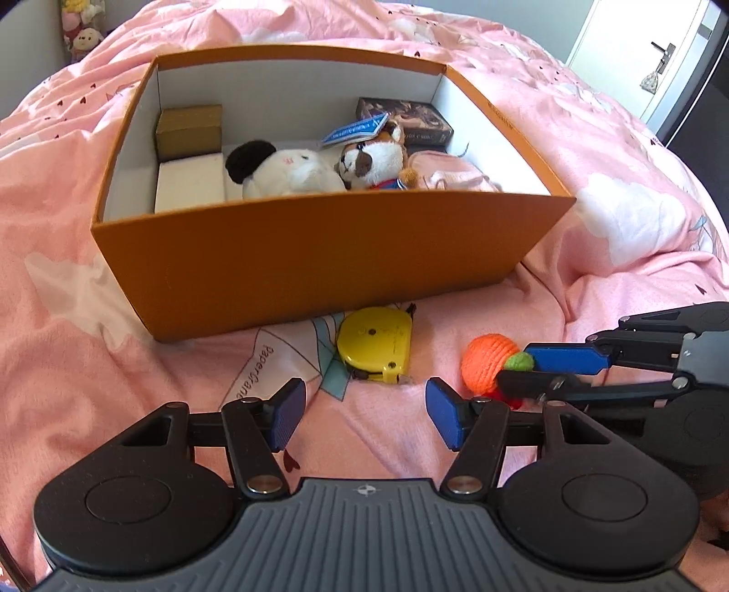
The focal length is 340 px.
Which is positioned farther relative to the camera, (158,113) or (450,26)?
(450,26)

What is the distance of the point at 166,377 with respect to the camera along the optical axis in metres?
0.178

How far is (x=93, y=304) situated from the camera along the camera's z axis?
18.0cm

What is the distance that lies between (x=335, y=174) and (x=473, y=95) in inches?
7.11

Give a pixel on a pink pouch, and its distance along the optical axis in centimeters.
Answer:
(450, 175), 25.9 centimeters

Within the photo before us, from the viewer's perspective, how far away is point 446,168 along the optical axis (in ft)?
0.905

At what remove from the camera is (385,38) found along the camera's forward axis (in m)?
0.514

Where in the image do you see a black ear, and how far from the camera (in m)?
(249, 160), 0.209 m

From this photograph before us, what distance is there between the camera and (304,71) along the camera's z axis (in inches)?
10.28

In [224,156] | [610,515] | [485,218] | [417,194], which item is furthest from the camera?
[224,156]

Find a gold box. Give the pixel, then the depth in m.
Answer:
[190,132], 0.231 m

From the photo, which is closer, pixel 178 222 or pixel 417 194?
pixel 178 222

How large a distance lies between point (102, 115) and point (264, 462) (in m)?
0.469

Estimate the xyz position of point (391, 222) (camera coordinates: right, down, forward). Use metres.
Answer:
(0.013, -0.042, 0.169)

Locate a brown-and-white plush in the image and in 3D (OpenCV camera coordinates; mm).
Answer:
(371, 160), at (4, -107, 236)

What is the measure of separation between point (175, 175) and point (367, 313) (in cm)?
19.6

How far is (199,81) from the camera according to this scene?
22.9cm

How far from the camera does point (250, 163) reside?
0.689ft

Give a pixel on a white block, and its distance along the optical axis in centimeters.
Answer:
(190,186), 23.6 centimeters

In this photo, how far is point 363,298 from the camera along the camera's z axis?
0.233m

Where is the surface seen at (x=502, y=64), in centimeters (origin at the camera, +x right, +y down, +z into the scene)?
(34.9, -61.3, 65.8)

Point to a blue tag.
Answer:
(356,130)

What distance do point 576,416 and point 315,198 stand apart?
0.411ft
